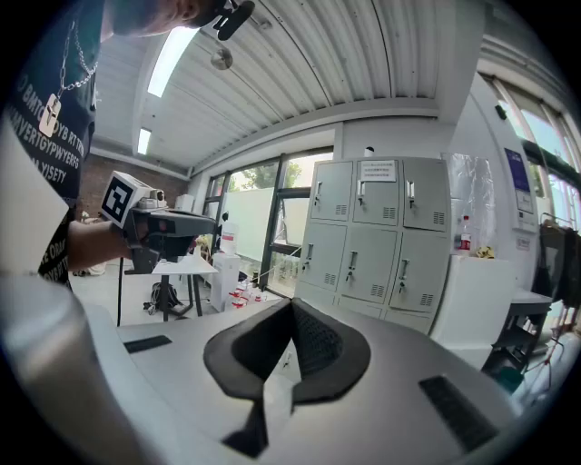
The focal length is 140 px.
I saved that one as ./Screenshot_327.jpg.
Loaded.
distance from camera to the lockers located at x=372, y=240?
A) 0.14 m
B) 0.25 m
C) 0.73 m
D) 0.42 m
C
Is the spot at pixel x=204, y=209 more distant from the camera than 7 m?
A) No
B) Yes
A
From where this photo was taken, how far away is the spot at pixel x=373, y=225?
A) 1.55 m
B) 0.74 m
B
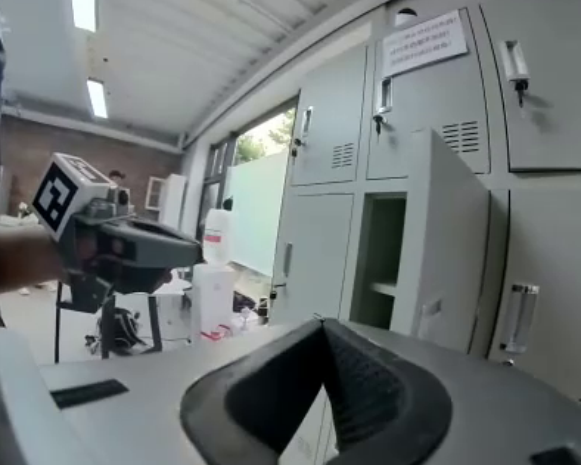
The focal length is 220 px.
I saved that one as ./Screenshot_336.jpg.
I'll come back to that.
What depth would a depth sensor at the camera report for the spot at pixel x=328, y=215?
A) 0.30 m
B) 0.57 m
B
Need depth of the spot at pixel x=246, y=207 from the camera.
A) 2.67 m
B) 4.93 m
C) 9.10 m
A
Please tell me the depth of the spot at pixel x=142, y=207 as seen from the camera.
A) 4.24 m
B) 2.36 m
A
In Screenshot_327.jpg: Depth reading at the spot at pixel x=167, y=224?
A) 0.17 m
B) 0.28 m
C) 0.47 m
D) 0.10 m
A
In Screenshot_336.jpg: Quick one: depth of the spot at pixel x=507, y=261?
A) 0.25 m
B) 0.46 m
A
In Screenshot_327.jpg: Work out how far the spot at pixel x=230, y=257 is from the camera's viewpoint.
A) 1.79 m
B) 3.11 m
A
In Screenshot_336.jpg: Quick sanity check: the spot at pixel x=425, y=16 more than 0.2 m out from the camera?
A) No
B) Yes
B
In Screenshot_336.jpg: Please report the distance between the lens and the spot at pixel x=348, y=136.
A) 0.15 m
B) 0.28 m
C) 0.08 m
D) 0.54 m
D
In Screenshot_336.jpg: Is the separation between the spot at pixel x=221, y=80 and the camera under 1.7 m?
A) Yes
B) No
B
